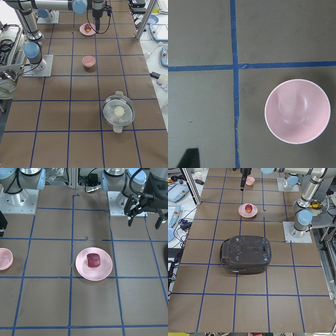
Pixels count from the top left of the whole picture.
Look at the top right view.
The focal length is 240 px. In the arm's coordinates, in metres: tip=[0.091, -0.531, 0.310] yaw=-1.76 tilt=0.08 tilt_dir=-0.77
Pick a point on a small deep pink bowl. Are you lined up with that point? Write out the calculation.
Small deep pink bowl: pixel (296, 111)
Going straight down, the gripper lands at: (253, 91)
Gap right in the image ~ 0.087 m
Gap up in the image ~ -0.043 m
Image right, in the arm's axes = (cos(yaw), sin(yaw)) = (cos(-1.76), sin(-1.76)) = (-0.188, -0.982)
Image up, in the arm's axes = (-sin(yaw), cos(yaw)) = (0.982, -0.188)
Move = gap right * image right + gap up * image up = 0.087 * (-0.188, -0.982) + (-0.043) * (0.982, -0.188) = (-0.059, -0.077) m
New position = tip + move = (0.091, -0.531) + (-0.059, -0.077) = (0.032, -0.608) m
Length of the move = sqrt((-0.059)**2 + (-0.077)**2) = 0.097 m
Lined up (within 0.02 m)? 0.097 >= 0.02, so no
